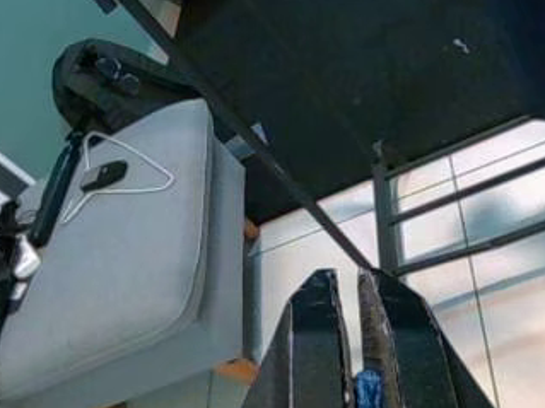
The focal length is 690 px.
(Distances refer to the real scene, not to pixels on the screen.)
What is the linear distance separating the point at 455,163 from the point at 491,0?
0.549 metres

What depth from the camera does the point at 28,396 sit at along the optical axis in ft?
3.689

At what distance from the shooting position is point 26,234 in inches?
49.33

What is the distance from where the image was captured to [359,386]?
0.084 m

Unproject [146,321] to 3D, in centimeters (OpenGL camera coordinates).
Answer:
(-18.1, -16.8, -99.6)

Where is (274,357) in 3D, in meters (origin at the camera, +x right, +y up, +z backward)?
(0.000, -0.019, -0.088)

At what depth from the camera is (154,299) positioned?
994 millimetres

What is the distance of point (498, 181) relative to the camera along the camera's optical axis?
1090 millimetres

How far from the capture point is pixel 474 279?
109.4cm

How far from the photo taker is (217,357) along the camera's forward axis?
1095 millimetres

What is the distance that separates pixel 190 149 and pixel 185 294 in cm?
29.0

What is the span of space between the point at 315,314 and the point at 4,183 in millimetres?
1484

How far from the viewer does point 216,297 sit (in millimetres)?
1087

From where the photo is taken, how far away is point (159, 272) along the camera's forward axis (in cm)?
101.4

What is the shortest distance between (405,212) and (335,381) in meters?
1.069

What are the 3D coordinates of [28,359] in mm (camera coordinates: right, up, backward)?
(-381, -242, -1086)
